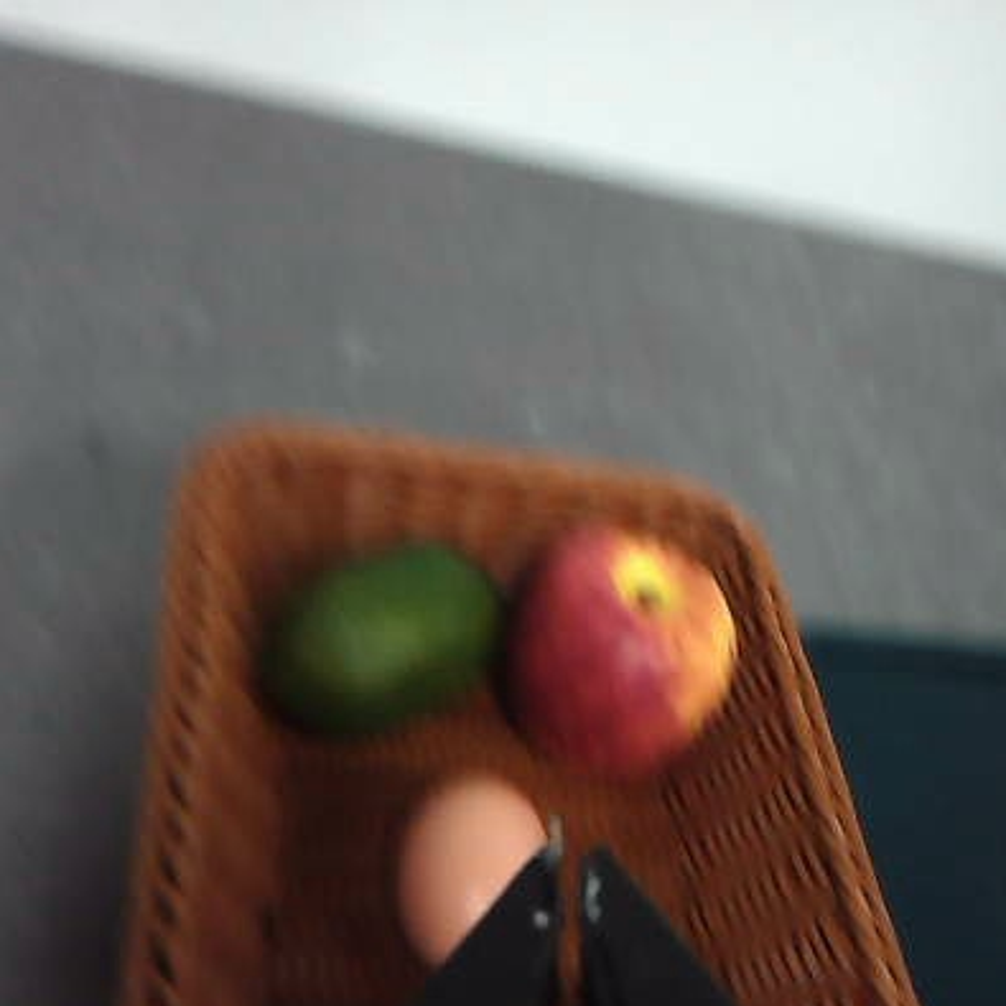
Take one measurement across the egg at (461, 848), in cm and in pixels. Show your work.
Actual size ≈ 4.8 cm
Edge pixels: (402, 917), (512, 790)
Apparent size = √((512 - 402)² + (917 - 790)²) = 168 px
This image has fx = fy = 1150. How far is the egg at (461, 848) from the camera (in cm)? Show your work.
Distance from the camera = focal length × actual size / apparent size = 1150 × 4.8 / 168 = 32.9 cm
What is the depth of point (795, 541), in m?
0.51
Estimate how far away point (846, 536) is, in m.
0.53
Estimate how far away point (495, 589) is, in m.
0.37
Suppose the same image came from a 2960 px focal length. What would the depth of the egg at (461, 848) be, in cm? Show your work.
Distance from the camera = focal length × actual size / apparent size = 2960 × 4.8 / 168 = 84.6 cm
